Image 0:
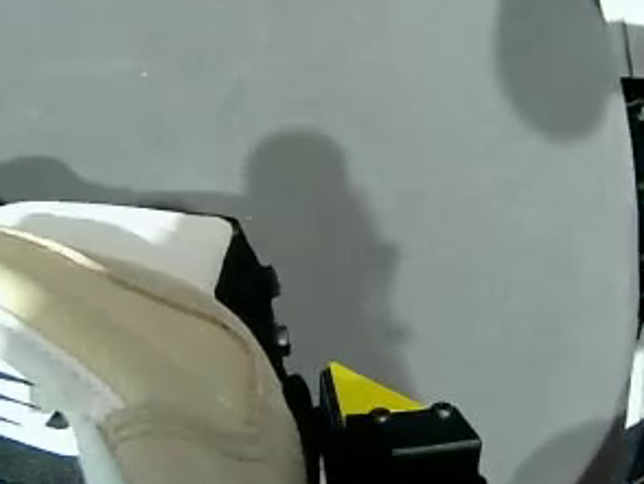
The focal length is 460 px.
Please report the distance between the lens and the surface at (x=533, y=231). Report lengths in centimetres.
35.3
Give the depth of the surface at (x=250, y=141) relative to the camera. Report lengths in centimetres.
31.1
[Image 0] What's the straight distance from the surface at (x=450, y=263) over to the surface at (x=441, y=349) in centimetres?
6.7
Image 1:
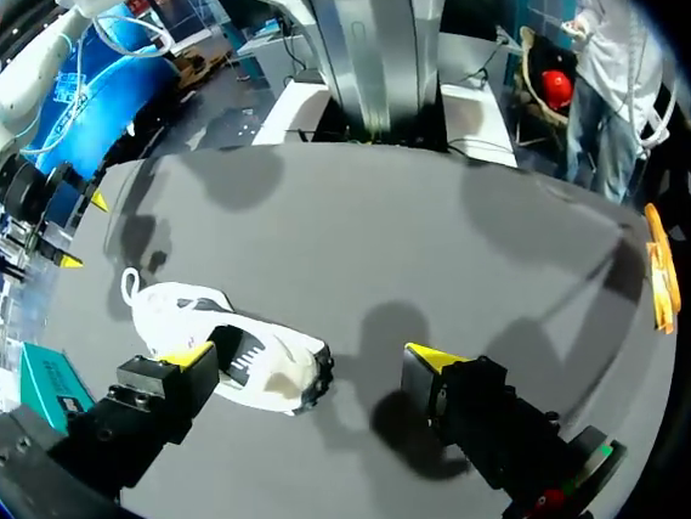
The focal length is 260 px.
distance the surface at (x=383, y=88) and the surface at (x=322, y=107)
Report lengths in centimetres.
31.8
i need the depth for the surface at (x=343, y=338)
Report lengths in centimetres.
27.6
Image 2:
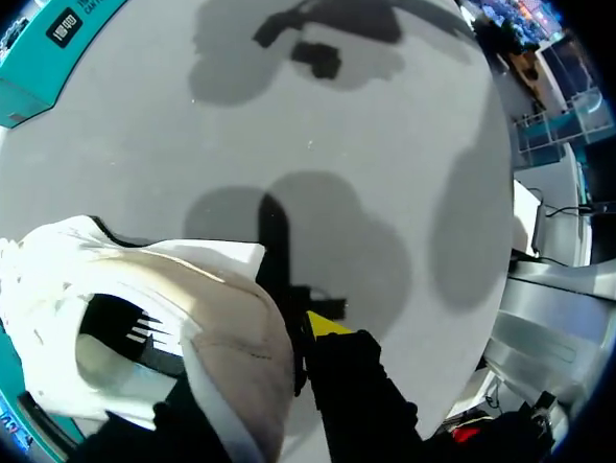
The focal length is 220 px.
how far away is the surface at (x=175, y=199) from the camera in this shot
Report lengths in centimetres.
13.6
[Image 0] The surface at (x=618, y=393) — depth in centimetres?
38.7
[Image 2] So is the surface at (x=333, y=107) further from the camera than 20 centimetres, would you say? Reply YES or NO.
NO
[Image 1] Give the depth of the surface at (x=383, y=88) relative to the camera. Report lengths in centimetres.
53.5
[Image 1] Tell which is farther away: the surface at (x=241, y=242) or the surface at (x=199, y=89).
surface at (x=199, y=89)
